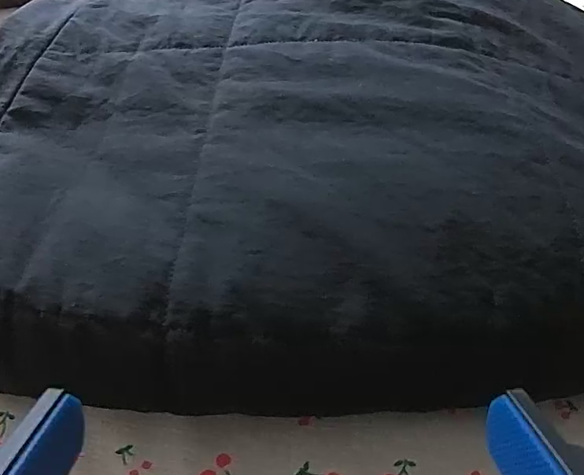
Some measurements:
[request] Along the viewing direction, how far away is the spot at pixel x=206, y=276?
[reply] 16.1 centimetres
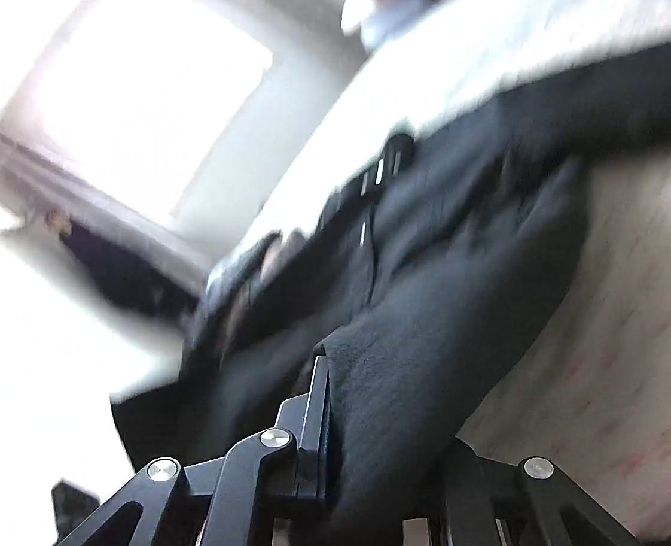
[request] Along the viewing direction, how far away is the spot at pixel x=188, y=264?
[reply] 223.7 centimetres
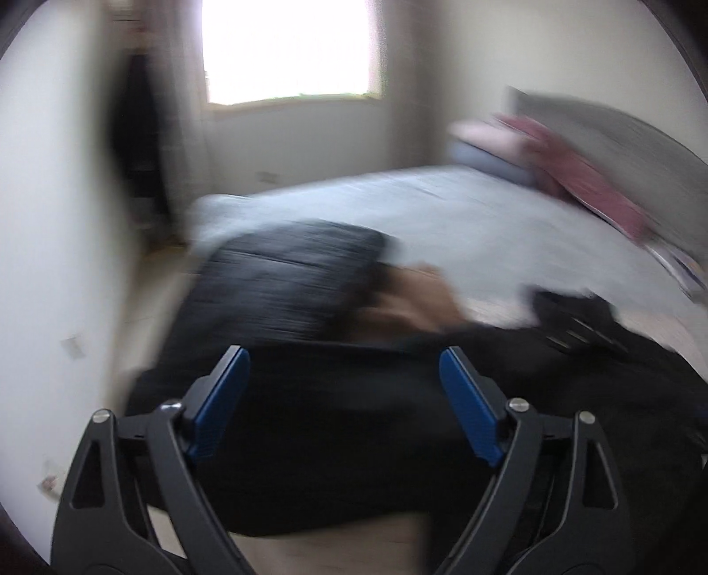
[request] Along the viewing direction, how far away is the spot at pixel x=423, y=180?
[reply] 126.4 centimetres
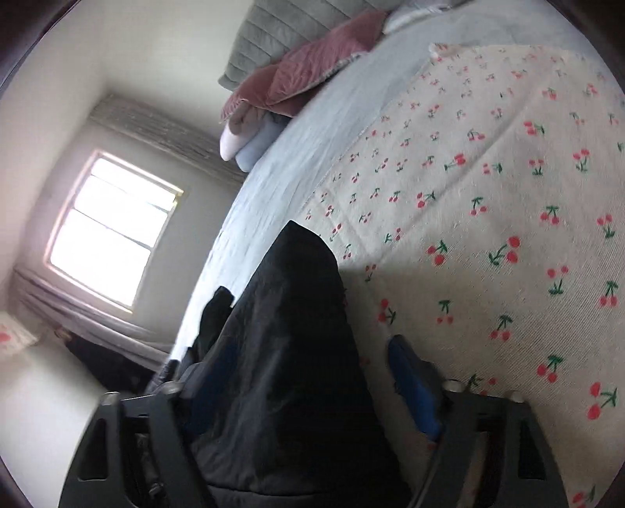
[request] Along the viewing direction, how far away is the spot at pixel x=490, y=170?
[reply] 11.1 centimetres
